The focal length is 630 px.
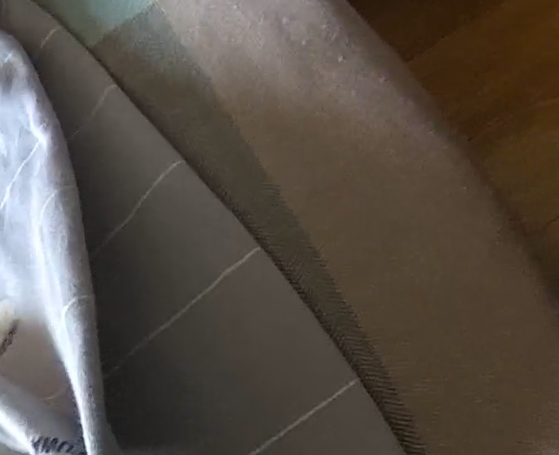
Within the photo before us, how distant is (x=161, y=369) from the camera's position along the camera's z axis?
0.591ft

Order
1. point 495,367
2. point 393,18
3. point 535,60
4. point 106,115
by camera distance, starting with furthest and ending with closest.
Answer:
point 393,18 > point 535,60 > point 106,115 > point 495,367

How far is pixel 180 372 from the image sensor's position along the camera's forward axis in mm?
178

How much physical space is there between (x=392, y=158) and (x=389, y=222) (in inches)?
0.83

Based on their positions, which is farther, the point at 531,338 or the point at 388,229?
the point at 388,229

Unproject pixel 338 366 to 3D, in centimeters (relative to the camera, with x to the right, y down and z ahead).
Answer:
(1.7, 3.7, 16.7)

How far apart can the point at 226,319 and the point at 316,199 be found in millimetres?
46

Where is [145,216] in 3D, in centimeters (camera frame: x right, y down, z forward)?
(-4.4, -0.4, 20.2)

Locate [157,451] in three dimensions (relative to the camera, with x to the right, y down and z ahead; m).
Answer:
(-0.034, 0.064, 0.170)

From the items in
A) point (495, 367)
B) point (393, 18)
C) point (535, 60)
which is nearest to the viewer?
point (495, 367)

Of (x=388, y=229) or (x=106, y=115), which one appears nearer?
(x=388, y=229)

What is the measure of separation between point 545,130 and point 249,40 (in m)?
0.585

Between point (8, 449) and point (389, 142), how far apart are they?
15.0cm

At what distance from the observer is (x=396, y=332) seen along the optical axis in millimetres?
167

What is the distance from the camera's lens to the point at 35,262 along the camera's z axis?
19.5 centimetres

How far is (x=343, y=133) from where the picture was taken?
0.197 meters

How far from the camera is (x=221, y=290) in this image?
0.185m

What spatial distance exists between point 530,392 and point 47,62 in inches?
8.63

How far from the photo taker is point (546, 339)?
0.509 ft

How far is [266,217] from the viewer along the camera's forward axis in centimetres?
19.2

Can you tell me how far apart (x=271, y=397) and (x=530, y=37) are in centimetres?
73.7

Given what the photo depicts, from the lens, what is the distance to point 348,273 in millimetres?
178

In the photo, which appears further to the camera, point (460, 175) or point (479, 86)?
point (479, 86)
